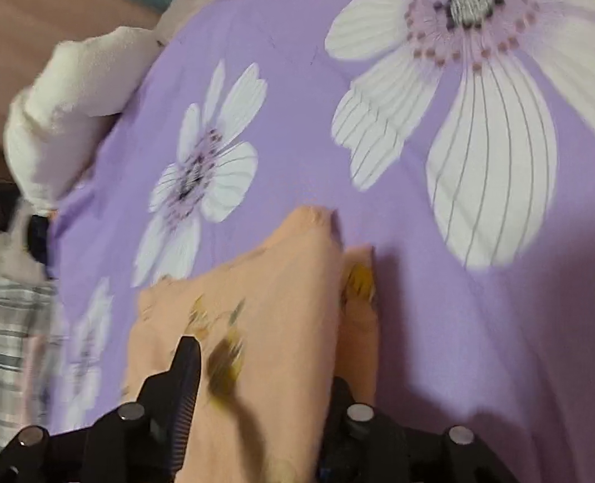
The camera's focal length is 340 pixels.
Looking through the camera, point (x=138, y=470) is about 2.3 in away.
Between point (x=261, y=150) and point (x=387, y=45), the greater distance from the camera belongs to point (x=261, y=150).
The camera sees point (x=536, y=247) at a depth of 3.5 in.
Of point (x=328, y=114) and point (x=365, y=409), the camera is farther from point (x=328, y=114).
